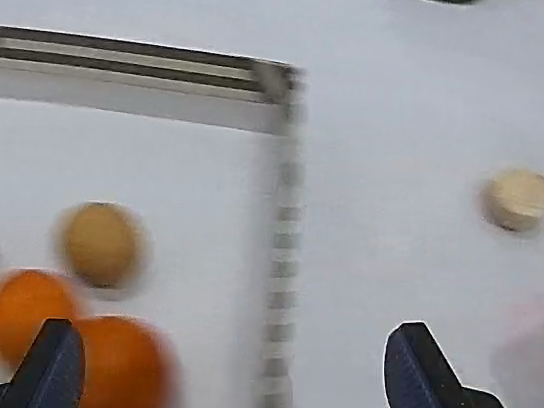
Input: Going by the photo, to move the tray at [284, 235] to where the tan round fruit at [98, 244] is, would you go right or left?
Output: left
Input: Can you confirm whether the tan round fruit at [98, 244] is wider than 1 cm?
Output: yes
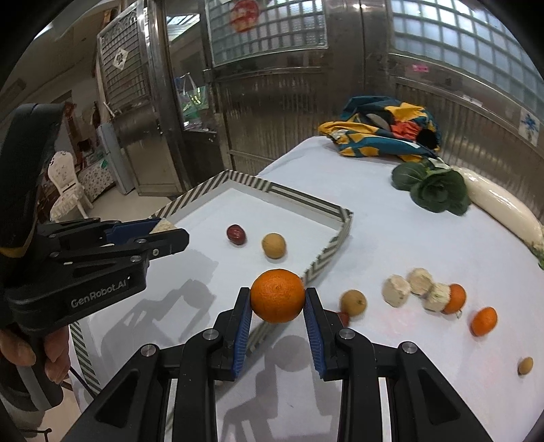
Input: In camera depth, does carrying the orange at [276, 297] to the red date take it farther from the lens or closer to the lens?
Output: farther
